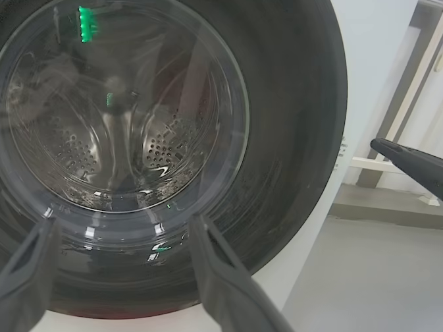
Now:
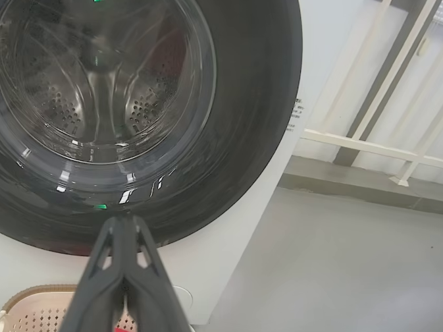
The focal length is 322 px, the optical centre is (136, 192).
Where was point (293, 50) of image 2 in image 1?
[336, 86]
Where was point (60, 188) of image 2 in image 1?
[85, 247]
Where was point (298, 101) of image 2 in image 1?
[343, 140]
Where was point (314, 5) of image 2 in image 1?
[354, 36]
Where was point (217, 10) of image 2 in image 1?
[249, 49]
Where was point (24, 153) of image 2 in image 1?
[41, 209]
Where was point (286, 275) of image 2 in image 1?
[324, 315]
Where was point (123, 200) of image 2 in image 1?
[153, 255]
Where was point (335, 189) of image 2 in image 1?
[362, 213]
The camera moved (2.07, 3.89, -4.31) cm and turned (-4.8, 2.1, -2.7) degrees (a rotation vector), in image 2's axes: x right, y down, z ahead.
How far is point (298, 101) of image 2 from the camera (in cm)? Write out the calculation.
Same point in image 1: (343, 140)
Lens distortion: small
With the camera's turn undone = (343, 140) rotated by (4.8, -2.1, 2.7) degrees = (333, 123)
Parallax in x = 333 - 298 = 35 px
Pixels from centre = 333 - 136 = 197 px
Depth = (focal length · move right - pixels from centre · move ahead) / parallax = (322 · 2.07 - 197 · (-4.31)) / 35 = (666.54 - (-849.07)) / 35 = 1515.61 / 35 = 43.3 cm
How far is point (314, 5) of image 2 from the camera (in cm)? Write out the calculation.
Same point in image 1: (354, 36)
Lens distortion: too large to triangulate
Estimated depth ≈ 38.4 cm
